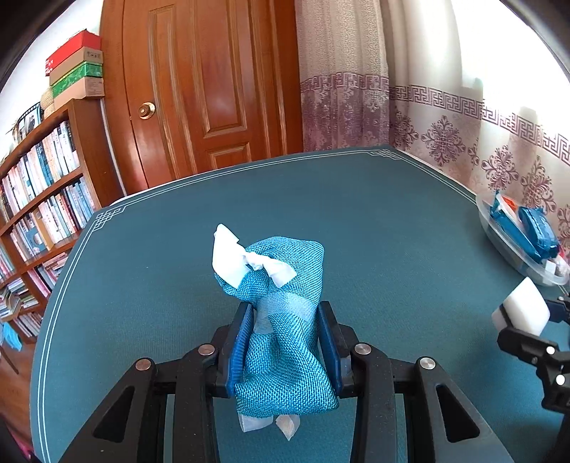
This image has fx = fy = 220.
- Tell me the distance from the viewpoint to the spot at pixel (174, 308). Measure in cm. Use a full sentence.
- From the lens, the spot at pixel (174, 308) is about 17.6 cm away.
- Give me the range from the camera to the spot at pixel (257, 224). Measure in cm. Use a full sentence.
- The distance between the lens and the spot at pixel (257, 224) is 26.4 cm.
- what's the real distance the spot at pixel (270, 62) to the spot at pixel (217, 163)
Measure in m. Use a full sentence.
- The straight-line distance between the spot at pixel (270, 62) and the spot at pixel (217, 163) is 0.500 m.
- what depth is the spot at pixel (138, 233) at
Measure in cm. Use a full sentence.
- The spot at pixel (138, 233) appears at a camera distance of 27.2 cm.
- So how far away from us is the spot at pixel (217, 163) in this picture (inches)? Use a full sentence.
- The camera sees the spot at pixel (217, 163) at a depth of 33.3 in.
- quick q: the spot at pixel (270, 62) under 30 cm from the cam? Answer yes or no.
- no
